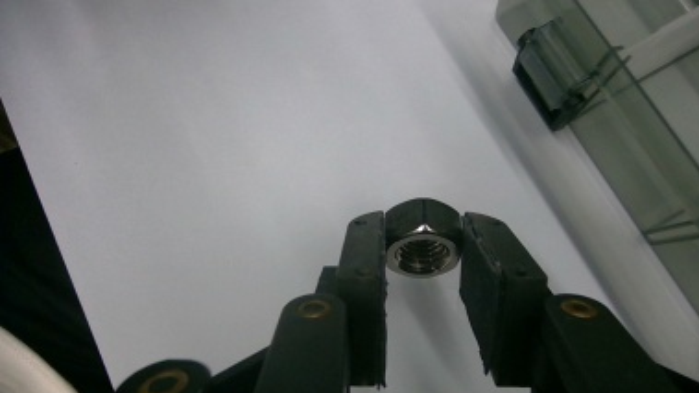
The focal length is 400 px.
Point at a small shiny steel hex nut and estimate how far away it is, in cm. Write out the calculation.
Pixel: (421, 220)
Endpoints: (424, 200), (424, 277)
Size in the image = 277 - 200 = 77 px
True size: about 1.9 cm
Depth = focal length * true size / size in the image = 400 * 1.9 / 77 = 9.9 cm
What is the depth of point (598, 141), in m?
0.14
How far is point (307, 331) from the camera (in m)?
0.06
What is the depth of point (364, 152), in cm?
14.6
